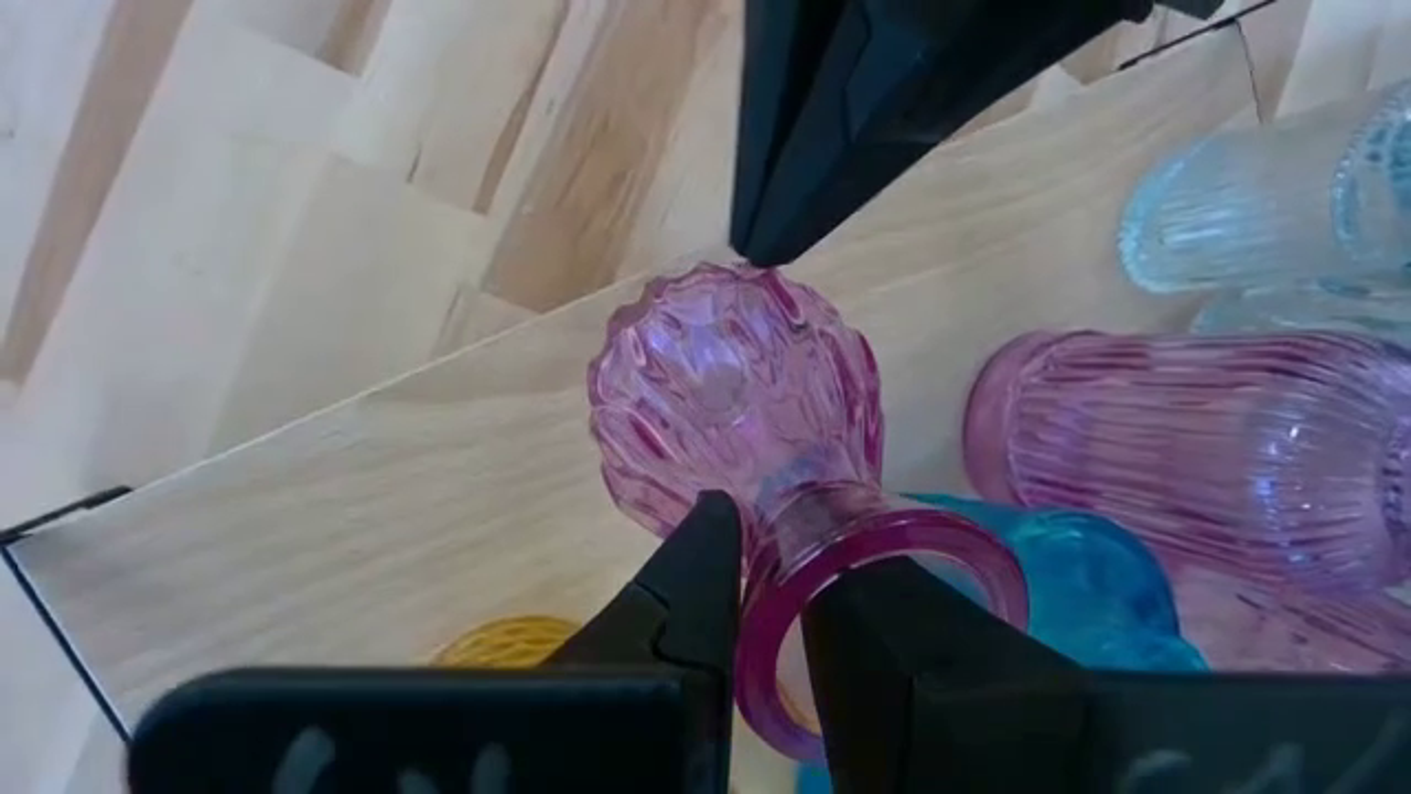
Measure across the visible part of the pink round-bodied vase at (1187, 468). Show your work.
Real size: about 5.8 cm
Opposite edges: (1187, 336), (1187, 563)
Size in pixels = 563 - 336 = 227 px
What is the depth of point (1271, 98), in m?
0.337
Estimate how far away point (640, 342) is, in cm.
13.1
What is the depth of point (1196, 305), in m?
0.257
